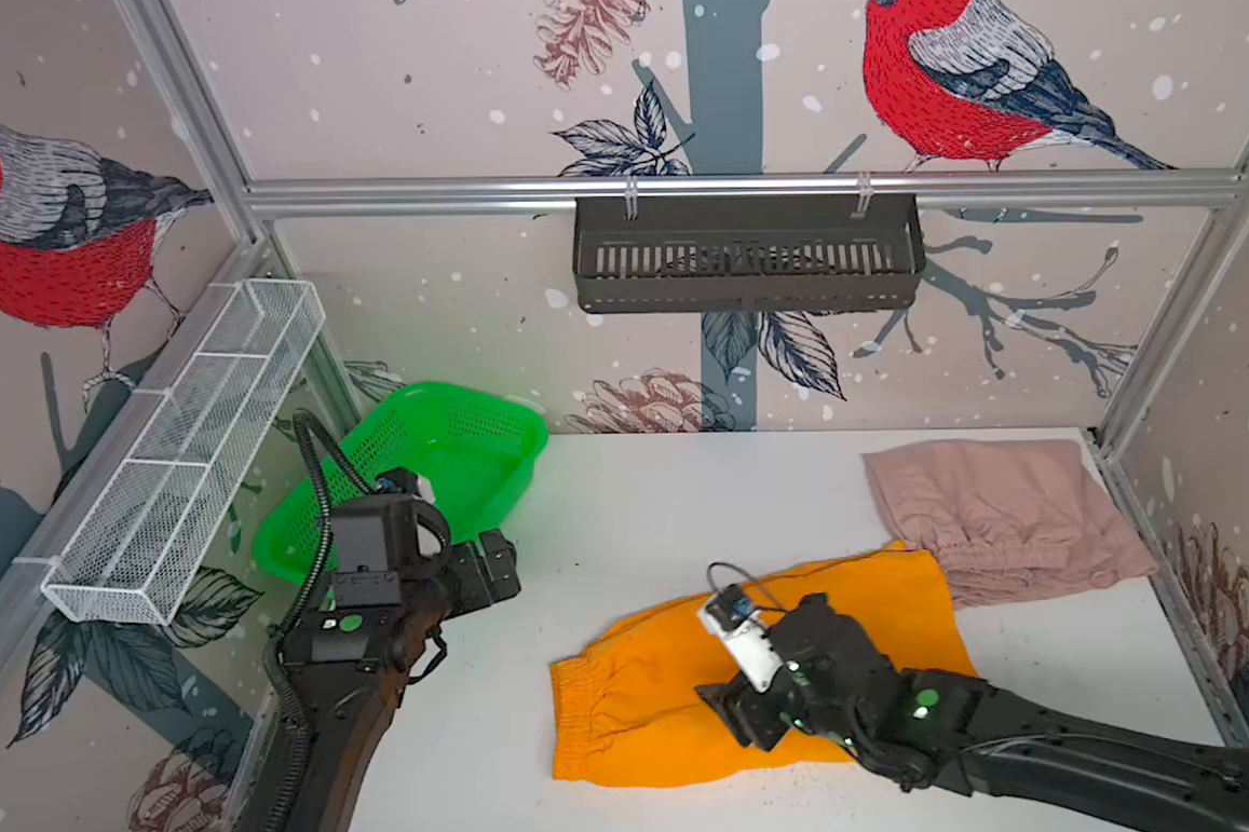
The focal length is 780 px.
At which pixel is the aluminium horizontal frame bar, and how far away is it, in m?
(1194, 190), 0.939 m
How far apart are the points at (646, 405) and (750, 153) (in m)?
0.413
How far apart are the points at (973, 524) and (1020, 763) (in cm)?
59.8
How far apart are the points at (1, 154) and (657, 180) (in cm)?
62.2
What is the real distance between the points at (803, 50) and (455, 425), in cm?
69.9
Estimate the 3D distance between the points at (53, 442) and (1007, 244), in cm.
107.2
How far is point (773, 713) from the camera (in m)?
0.682
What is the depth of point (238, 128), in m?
0.898
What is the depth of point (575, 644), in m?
0.983
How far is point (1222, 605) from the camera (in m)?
1.014
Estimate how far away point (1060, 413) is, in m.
1.218
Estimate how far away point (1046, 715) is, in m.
0.538
